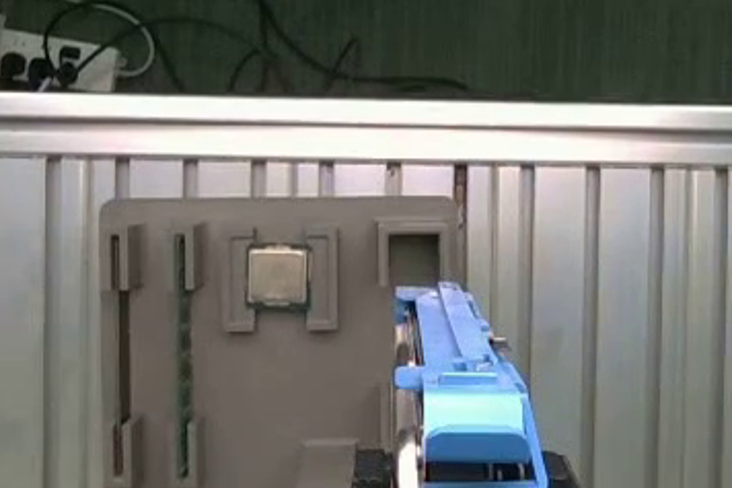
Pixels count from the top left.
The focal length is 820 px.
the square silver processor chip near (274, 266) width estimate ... 3.5cm
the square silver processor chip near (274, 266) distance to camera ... 46.2cm
